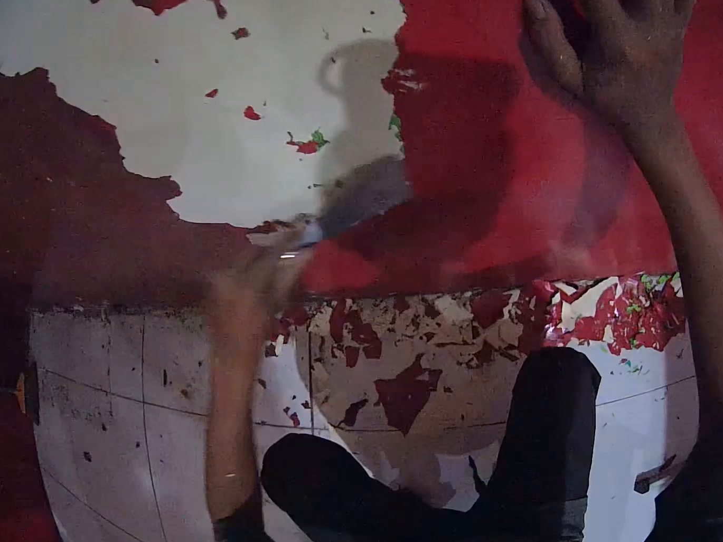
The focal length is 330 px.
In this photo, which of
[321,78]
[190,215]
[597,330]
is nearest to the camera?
[321,78]

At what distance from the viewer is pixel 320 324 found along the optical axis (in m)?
0.77

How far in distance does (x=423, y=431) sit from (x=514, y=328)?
1.029 ft

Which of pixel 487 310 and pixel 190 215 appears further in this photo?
pixel 487 310

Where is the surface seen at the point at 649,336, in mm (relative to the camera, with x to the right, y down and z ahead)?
(753, 172, 594)

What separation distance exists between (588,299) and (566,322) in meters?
0.09

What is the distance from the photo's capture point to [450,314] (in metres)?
0.71

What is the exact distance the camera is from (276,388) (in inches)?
29.46

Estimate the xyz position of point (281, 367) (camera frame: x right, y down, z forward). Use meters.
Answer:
(-0.200, 0.235, 0.761)

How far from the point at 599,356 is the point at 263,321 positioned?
765mm

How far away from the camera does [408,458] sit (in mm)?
649

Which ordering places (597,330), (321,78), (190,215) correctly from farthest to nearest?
(597,330) → (190,215) → (321,78)

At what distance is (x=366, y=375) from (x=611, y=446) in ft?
2.19

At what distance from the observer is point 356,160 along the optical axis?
0.26 meters

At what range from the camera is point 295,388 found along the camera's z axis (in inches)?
29.15

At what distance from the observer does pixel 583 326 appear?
2.094ft

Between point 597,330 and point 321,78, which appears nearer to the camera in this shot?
point 321,78

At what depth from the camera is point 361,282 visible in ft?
2.51

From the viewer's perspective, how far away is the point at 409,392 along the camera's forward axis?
693 mm

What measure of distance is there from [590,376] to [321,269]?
0.61 meters

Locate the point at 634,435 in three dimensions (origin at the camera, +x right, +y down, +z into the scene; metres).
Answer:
(0.684, 0.422, 0.526)

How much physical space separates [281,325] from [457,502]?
577 mm
